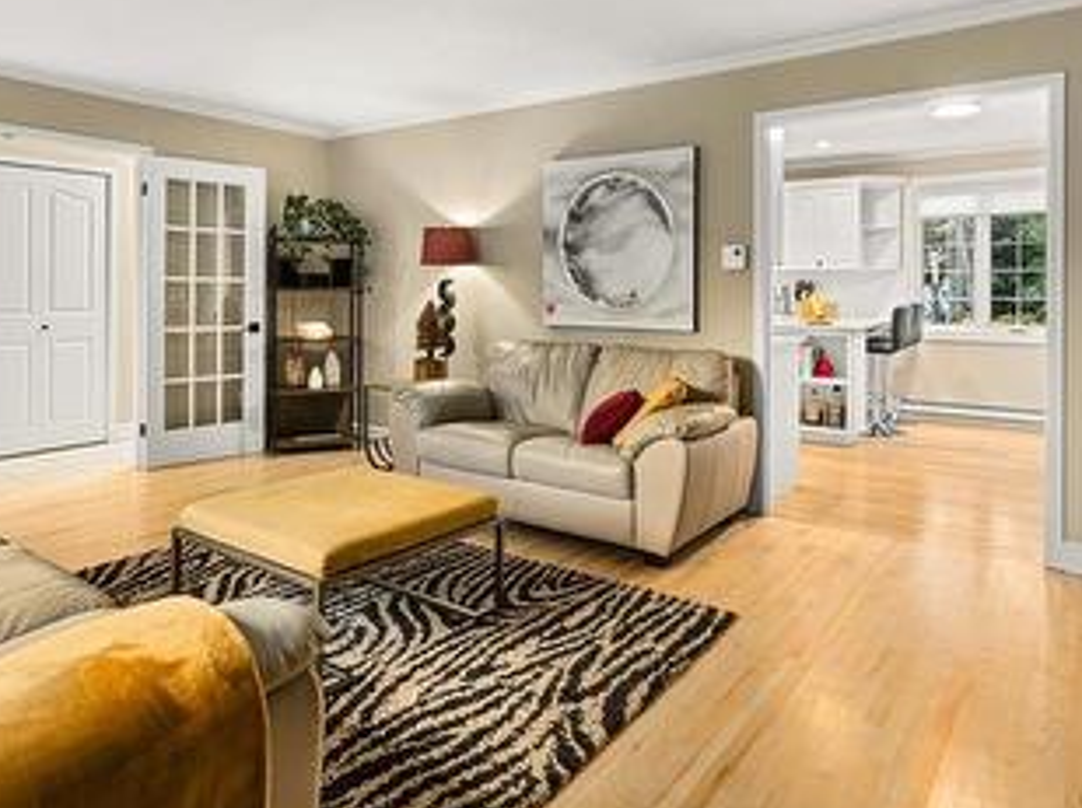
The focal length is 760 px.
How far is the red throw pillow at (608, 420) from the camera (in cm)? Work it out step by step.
Edges: (634, 389), (586, 445)
Real span ≈ 35.8 cm
Span in the image = √((634 - 586)² + (445 - 389)²) = 74 px
Distance = focal length × real span / span in the image = 760 × 35.8 / 74 = 367.7 cm
